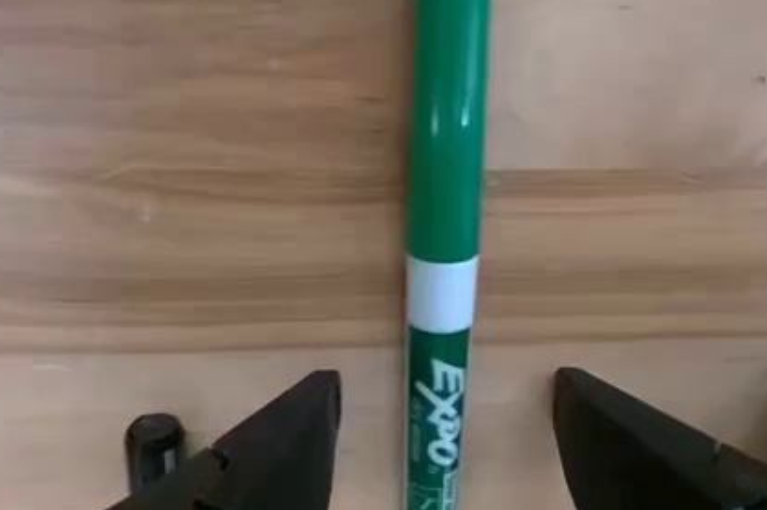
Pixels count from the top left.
Determine how far the end effector tips are from the green marker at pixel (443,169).
a) 67 millimeters b) 44 millimeters
=> b
